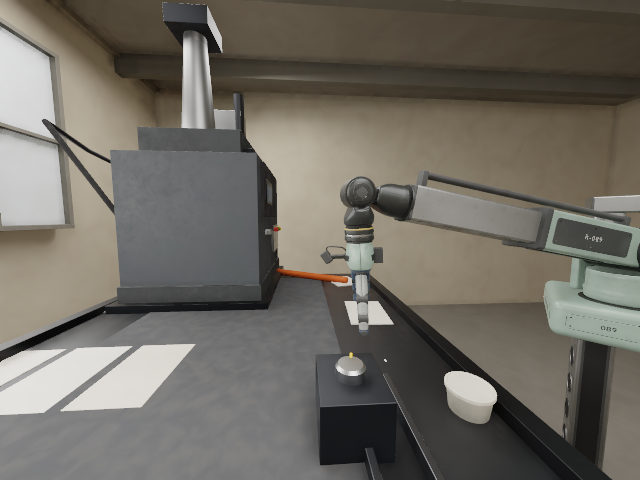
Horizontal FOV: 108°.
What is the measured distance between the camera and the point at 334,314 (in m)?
1.101

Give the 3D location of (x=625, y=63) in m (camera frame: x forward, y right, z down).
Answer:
(2.519, 3.289, -1.900)

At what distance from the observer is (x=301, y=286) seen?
1.532m

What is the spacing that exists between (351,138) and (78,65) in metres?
2.797

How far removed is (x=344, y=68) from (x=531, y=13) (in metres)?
1.536

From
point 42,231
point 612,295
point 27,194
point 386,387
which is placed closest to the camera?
point 386,387

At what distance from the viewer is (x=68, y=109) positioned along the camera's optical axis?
191.8 cm

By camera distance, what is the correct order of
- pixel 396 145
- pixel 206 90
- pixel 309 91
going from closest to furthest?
pixel 206 90 < pixel 309 91 < pixel 396 145

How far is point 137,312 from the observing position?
43.39 inches

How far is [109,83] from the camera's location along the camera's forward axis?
2324mm

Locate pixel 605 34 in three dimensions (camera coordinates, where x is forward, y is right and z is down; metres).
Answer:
(2.124, 2.592, -1.866)

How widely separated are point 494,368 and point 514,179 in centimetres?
280.9

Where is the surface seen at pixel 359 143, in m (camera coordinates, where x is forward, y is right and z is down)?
(3.257, 0.550, -1.344)

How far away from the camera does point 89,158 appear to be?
2.104 meters

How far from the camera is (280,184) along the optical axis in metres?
3.236

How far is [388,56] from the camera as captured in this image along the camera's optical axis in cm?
241.9

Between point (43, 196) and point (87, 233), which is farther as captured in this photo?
point (87, 233)

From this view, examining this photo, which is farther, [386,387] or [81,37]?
[81,37]

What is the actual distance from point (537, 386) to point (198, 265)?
2.596 meters

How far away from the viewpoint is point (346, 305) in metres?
1.194

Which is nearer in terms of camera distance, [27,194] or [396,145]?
[27,194]

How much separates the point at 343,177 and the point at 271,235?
1995mm

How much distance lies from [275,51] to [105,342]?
8.989 feet
